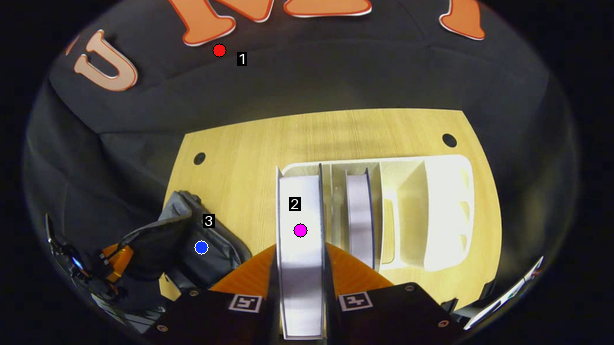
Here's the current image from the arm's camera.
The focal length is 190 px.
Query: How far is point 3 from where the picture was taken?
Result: 16.3 inches.
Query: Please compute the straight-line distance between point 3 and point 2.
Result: 17.4 inches.
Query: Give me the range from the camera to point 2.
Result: 5.0 inches.
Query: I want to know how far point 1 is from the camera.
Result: 11.2 inches.
